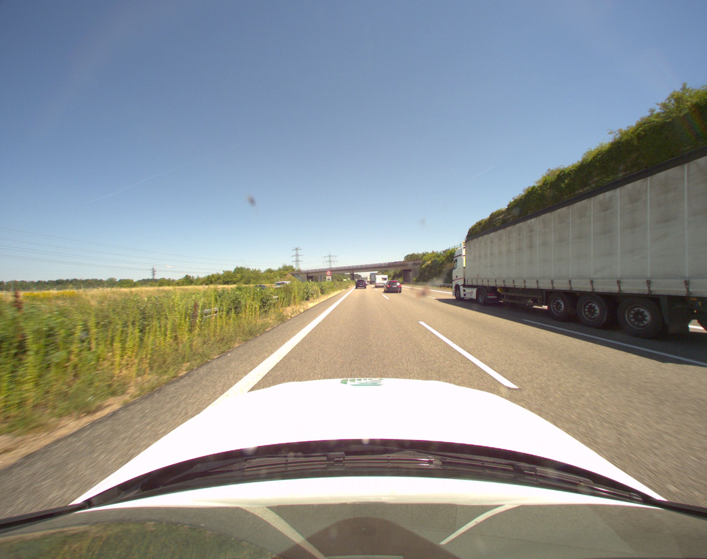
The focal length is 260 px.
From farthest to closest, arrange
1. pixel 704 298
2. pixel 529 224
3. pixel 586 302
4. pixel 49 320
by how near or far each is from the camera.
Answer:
pixel 529 224
pixel 586 302
pixel 704 298
pixel 49 320

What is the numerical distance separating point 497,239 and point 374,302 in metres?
8.76

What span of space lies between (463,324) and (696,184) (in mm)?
5849

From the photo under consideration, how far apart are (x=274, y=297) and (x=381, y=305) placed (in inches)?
248

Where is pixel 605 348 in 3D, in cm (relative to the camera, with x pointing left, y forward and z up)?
(-511, 548, -145)

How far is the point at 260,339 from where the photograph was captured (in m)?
6.94

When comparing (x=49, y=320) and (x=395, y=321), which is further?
(x=395, y=321)

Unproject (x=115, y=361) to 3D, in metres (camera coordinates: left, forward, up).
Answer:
(3.79, 4.12, -1.28)

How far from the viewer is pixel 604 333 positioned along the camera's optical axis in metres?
6.97

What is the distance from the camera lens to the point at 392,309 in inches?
534

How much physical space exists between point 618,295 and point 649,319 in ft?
2.75

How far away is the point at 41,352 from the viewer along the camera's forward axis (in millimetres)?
3568

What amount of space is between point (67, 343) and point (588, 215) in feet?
39.4

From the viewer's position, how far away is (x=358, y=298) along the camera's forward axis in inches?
885

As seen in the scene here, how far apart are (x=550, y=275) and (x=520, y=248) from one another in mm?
2112

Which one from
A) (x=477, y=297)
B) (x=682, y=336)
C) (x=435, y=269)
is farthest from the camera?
(x=435, y=269)

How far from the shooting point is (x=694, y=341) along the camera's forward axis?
17.8 ft

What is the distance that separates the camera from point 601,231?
7441 mm

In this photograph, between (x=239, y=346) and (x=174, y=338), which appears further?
(x=239, y=346)

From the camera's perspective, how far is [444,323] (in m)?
9.12

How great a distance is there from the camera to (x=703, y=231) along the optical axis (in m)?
5.21

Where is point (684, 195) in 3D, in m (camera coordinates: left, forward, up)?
(-6.81, 5.52, 1.71)

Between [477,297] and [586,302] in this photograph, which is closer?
[586,302]
